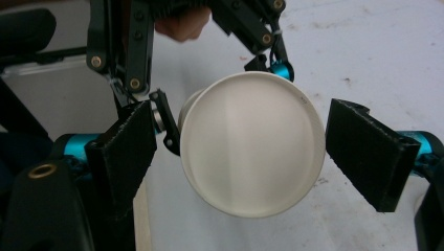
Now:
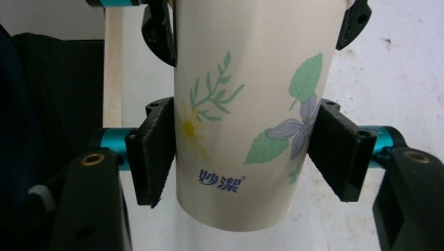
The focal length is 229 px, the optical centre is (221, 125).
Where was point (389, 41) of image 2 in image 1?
[348, 79]
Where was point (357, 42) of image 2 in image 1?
[321, 87]
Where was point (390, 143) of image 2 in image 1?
on the gripper
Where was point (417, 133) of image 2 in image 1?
hidden
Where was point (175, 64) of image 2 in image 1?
moved
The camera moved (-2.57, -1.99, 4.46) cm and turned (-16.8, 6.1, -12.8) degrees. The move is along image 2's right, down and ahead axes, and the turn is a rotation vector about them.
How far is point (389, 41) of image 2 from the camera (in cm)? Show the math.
In image 1: (348, 79)
Lens distortion: small
Corrected for the turn = (348, 79) rotated by (16.8, -6.1, 12.8) degrees = (342, 37)
Disparity in x = 342 - 389 = -47 px
Pixels from centre = 342 - 221 = 121 px
Depth = (focal length × move right - pixels from centre × move ahead) / disparity = (229 × (-2.57) - 121 × 4.46) / (-47) = (-588.53 - 539.66) / (-47) = -1128.19 / (-47) = 24.0 cm
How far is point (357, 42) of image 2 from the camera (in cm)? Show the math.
In image 1: (321, 87)
Lens distortion: small
Corrected for the turn = (321, 87) rotated by (16.8, -6.1, 12.8) degrees = (314, 39)
Disparity in x = 314 - 357 = -43 px
Pixels from centre = 314 - 221 = 93 px
Depth = (focal length × move right - pixels from centre × move ahead) / disparity = (229 × (-2.57) - 93 × 4.46) / (-43) = (-588.53 - 414.78) / (-43) = -1003.31 / (-43) = 23.3 cm
